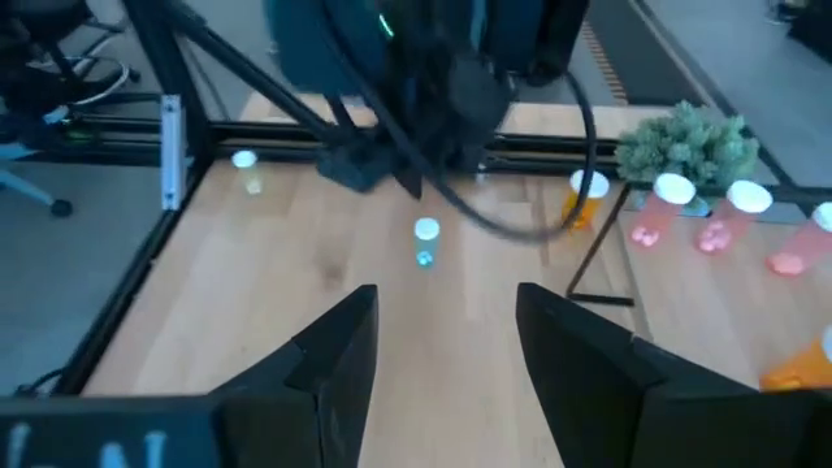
<question>In pixel coordinates, is x of the small orange bottle @ (804, 372) minus x of the white-capped reddish bottle @ (674, 190) positive or negative?
1: positive 2: negative</question>
<answer>1</answer>
<question>Moving the pink-red bottle @ (749, 200) the least distance sideways to touch a side border, which border, right or left, would it touch?
1: left 2: right</question>
<answer>2</answer>
<question>If the white-capped reddish bottle @ (674, 190) and the small orange bottle @ (804, 372) were both pushed leftward across the camera's view, which of the white-capped reddish bottle @ (674, 190) or the small orange bottle @ (804, 372) would be in the lead?
1: the small orange bottle 2: the white-capped reddish bottle</question>
<answer>2</answer>
<question>Scanning the photo from top to bottom, which of the small orange bottle @ (804, 372) or the pink-red bottle @ (749, 200) would you reach last?
1: the pink-red bottle 2: the small orange bottle</question>
<answer>2</answer>
<question>A horizontal line sweeps down the photo from the top edge. Which of the small orange bottle @ (804, 372) or the pink-red bottle @ (749, 200) does it touch first?
1: the small orange bottle 2: the pink-red bottle</question>
<answer>2</answer>
